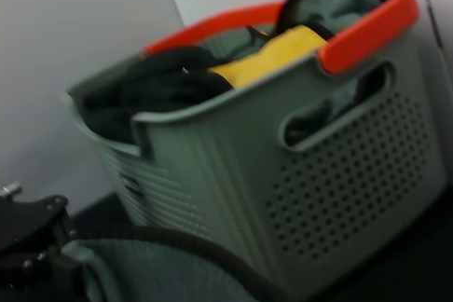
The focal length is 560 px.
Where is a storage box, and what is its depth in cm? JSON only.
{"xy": [277, 157], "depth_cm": 44.0}
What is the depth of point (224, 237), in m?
0.462
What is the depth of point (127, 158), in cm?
53.5
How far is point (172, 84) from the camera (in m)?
0.510
